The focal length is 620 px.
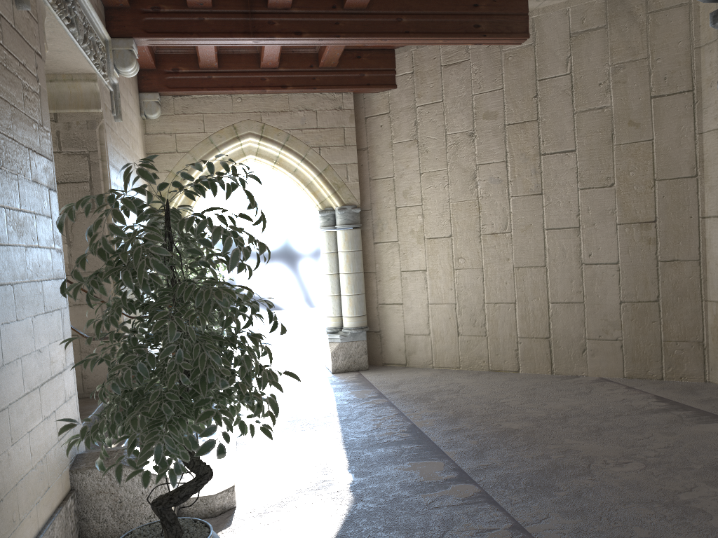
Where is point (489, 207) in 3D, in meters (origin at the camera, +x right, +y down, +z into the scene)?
(1.27, -0.88, 6.01)

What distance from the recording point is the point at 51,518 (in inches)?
95.7

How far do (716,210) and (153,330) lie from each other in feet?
15.4

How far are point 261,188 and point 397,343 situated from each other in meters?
2.97

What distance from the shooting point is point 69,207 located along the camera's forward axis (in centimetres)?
213

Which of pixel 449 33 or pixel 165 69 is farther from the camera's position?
pixel 165 69

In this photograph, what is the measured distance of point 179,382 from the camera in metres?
2.20

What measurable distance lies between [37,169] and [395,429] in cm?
281

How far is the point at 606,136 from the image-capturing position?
5372 millimetres

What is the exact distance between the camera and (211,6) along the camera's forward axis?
15.1 ft

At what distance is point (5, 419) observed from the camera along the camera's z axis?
2.08 meters

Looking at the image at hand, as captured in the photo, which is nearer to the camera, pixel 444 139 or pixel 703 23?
pixel 703 23

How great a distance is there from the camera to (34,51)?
8.96 feet

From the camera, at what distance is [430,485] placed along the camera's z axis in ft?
10.8

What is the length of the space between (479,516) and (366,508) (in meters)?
0.55

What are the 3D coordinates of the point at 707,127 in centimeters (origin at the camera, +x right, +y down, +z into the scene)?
(276, -135, 491)

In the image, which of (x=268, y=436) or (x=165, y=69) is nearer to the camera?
(x=268, y=436)

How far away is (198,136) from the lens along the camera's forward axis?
6224 mm

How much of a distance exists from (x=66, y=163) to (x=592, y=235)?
426 cm

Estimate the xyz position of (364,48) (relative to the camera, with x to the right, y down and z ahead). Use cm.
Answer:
(6, -254, 633)

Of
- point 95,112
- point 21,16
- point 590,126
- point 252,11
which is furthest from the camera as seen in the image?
point 590,126

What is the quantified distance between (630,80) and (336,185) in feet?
9.51

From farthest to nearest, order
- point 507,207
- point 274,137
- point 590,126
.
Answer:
point 274,137 → point 507,207 → point 590,126
